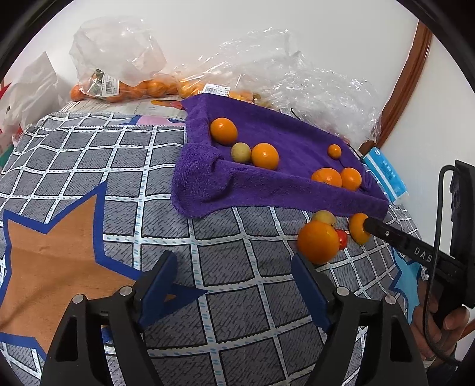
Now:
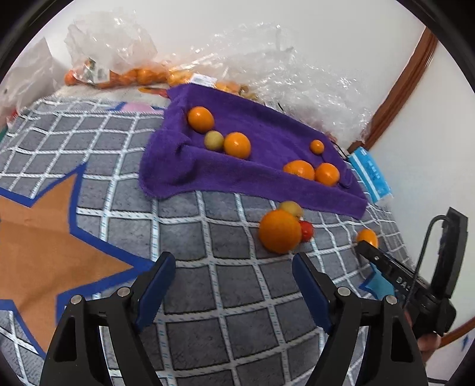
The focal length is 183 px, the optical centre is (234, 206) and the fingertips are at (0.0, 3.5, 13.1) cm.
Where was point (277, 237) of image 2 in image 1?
[317, 248]
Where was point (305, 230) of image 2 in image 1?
[340, 238]
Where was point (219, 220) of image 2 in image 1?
[259, 237]
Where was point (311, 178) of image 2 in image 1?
[339, 185]
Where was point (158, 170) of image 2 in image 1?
[191, 188]
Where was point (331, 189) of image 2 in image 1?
[356, 194]
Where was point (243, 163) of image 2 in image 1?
[275, 174]
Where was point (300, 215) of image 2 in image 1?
[334, 223]
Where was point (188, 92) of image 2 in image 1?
[207, 103]
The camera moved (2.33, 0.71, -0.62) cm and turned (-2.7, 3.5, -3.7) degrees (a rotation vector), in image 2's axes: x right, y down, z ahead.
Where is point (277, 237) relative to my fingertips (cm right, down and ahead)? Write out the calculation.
Match in image 1: (317, 248)
Lens distortion: too large to triangulate
Estimated depth ≈ 14.9 cm
Right of the camera ≈ 3.7 cm
Down from the camera ≈ 2.6 cm
From the fingertips = (right, down, depth) - fingertips = (3.7, 2.6, 14.9) - (0.0, 3.5, 13.1) = (3.7, -0.9, 1.8) cm
Would closing now pinch that exact spot? no
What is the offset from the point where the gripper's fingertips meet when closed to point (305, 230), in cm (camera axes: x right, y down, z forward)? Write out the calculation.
Match in image 1: (340, 238)
Lens distortion: too large to triangulate
Estimated depth ≈ 17.3 cm
Right of the camera ≈ 7.2 cm
Down from the camera ≈ 2.4 cm
From the fingertips = (right, down, depth) - fingertips = (7.2, 2.4, 17.3) - (0.0, 3.5, 13.1) = (7.2, -1.1, 4.2) cm
Would closing now pinch that exact spot? no
